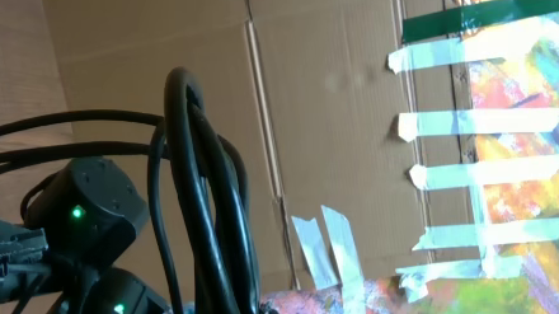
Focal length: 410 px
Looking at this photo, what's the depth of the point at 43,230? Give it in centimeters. I'd say 26.7 cm.
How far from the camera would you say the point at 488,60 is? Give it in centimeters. Estimated at 86.3 cm.
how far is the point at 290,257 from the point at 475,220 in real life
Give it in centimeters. I'd say 39.9 cm.
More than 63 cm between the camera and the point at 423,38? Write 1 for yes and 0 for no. 1
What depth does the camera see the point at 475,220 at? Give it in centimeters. Close to 89.4 cm.
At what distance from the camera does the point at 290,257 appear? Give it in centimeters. Estimated at 92.0 cm.
